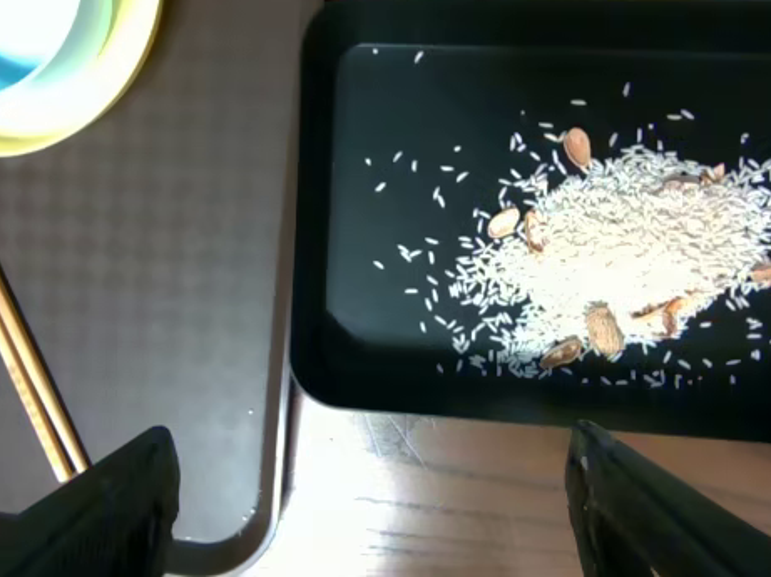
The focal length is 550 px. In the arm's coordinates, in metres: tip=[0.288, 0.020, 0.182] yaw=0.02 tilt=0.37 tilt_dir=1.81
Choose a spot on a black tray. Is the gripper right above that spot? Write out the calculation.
Black tray: pixel (765, 66)
Spot straight below the gripper: (393, 315)
Error right in the picture ≈ 0.177 m
Error up in the picture ≈ 0.123 m
Picture right, in the arm's axes = (cos(yaw), sin(yaw)) = (cos(0.02), sin(0.02)) = (1.000, 0.020)
Picture up, in the arm's axes = (-sin(yaw), cos(yaw)) = (-0.020, 1.000)
Move = error right * picture right + error up * picture up = 0.177 * (1.000, 0.020) + 0.123 * (-0.020, 1.000) = (0.175, 0.127) m
Goal = tip + move = (0.288, 0.020) + (0.175, 0.127) = (0.463, 0.147) m
Distance to move = sqrt(0.175^2 + 0.127^2) = 0.216 m
Lined up (within 0.02 m)? 0.216 >= 0.02, so no
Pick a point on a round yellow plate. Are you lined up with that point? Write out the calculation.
Round yellow plate: pixel (107, 76)
Spot straight below the gripper: (393, 315)
Error right in the picture ≈ -0.146 m
Error up in the picture ≈ 0.122 m
Picture right, in the arm's axes = (cos(yaw), sin(yaw)) = (cos(0.02), sin(0.02)) = (1.000, 0.020)
Picture up, in the arm's axes = (-sin(yaw), cos(yaw)) = (-0.020, 1.000)
Move = error right * picture right + error up * picture up = -0.146 * (1.000, 0.020) + 0.122 * (-0.020, 1.000) = (-0.148, 0.119) m
Goal = tip + move = (0.288, 0.020) + (-0.148, 0.119) = (0.140, 0.139) m
Distance to move = sqrt((-0.148)^2 + 0.119^2) = 0.190 m
Lined up (within 0.02 m)? 0.190 >= 0.02, so no
